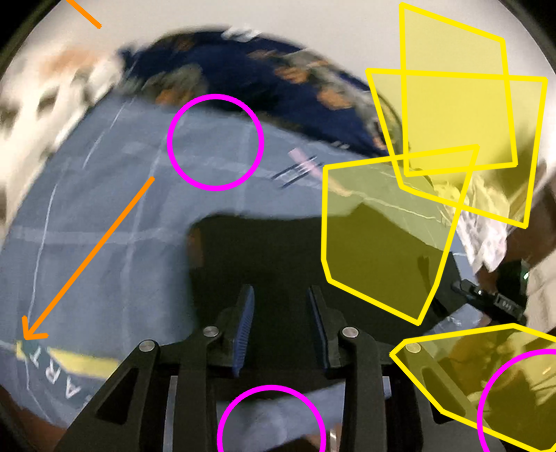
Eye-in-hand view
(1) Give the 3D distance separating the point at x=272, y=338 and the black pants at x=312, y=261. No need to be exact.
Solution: 0.10 meters
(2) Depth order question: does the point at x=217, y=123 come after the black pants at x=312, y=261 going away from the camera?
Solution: yes
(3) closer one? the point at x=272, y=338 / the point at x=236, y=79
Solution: the point at x=272, y=338
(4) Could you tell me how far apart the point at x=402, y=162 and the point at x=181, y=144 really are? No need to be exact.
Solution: 0.67 meters
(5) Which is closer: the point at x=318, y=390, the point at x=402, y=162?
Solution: the point at x=318, y=390
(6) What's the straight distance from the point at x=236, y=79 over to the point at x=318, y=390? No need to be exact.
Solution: 0.48 meters
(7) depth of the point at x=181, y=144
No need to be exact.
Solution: 0.27 meters
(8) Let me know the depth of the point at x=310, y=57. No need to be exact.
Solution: 0.39 meters
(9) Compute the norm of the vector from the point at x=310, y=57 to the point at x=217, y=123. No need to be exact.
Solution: 0.32 meters
